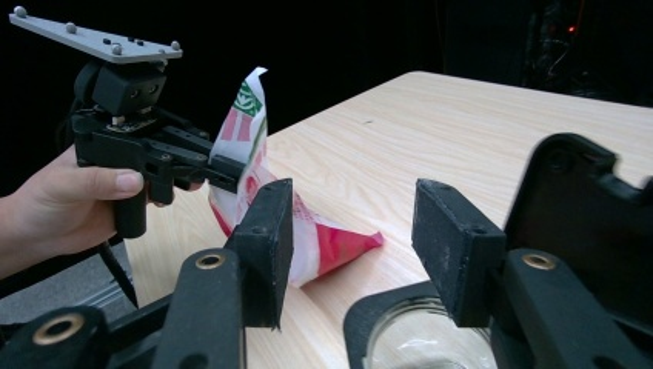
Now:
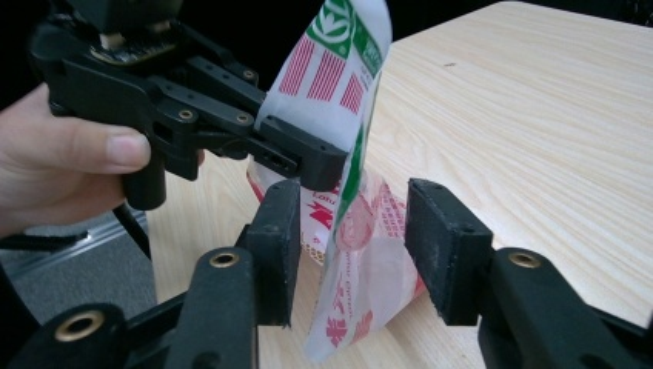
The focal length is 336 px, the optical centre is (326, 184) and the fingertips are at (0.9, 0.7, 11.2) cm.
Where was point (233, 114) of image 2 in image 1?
[194, 155]
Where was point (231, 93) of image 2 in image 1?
[192, 144]
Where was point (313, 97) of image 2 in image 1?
[240, 140]
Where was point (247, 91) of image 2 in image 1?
[202, 143]
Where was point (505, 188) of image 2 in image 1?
[404, 205]
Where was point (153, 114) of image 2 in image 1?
[145, 158]
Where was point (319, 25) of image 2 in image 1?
[238, 101]
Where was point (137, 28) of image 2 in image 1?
[132, 112]
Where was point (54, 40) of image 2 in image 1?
[83, 122]
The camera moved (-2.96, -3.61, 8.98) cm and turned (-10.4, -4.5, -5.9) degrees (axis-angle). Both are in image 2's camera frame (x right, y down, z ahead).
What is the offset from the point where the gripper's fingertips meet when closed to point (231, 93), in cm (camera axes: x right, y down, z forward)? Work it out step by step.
Match in image 1: (192, 144)
Lens distortion: small, but there's too little parallax to triangulate reliably
Depth ≈ 15.7 cm
Right of the camera = (x - centre x) × depth / focal length = (231 - 326) × 15.7 / 336 = -4.4 cm
Down from the camera = (y - centre y) × depth / focal length = (93 - 184) × 15.7 / 336 = -4.3 cm
Offset = (right, down, depth) - fingertips = (-4.4, -4.3, 15.7) - (0.9, 0.7, 11.2) = (-5.3, -5.0, 4.5) cm
If I closed now, would that point be between the fingertips? no
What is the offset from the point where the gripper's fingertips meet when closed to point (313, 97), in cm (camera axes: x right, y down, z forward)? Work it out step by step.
Match in image 1: (240, 140)
Lens distortion: small
Without the rotation = (240, 140) rotated by (10.4, 4.5, 5.9) degrees = (273, 69)
Shift in x = 273 - 313 = -40 px
Pixels from centre = 273 - 326 = -53 px
Depth = (focal length × move right - pixels from centre × move ahead) / shift = (336 × (-2.96) - (-53) × 8.98) / (-40) = (-994.56 - (-475.94)) / (-40) = -518.62 / (-40) = 13.0 cm
Right of the camera = (x - centre x) × depth / focal length = (313 - 326) × 13.0 / 336 = -0.5 cm
Down from the camera = (y - centre y) × depth / focal length = (97 - 184) × 13.0 / 336 = -3.4 cm
Offset = (right, down, depth) - fingertips = (-0.5, -3.4, 13.0) - (0.9, 0.7, 11.2) = (-1.4, -4.1, 1.8) cm
If I closed now, would that point be between the fingertips? no
